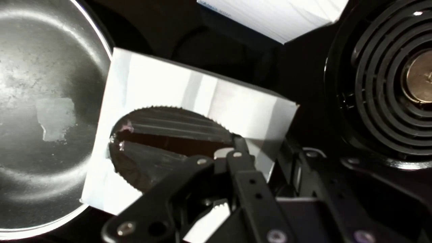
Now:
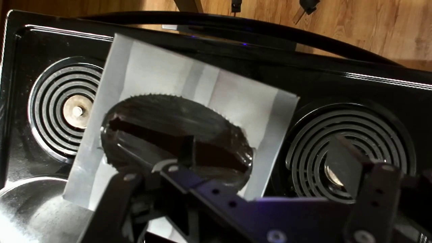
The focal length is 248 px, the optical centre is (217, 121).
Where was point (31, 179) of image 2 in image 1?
out of view
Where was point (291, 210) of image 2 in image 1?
on the gripper
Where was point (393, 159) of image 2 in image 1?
out of view
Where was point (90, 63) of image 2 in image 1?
out of view
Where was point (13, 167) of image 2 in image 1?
out of view
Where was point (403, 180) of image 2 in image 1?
on the gripper
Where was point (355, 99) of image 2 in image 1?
out of view
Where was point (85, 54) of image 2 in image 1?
out of view
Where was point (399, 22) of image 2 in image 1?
out of view
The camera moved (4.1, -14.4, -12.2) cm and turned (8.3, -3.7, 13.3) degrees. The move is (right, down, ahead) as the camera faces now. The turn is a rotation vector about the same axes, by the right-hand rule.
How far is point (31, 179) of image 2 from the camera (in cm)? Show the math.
Same point in image 1: out of view, so can't triangulate
Estimated depth ≈ 34.3 cm
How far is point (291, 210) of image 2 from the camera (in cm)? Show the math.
Same point in image 1: it moves with the camera, so can't triangulate
Estimated depth ≈ 9.3 cm
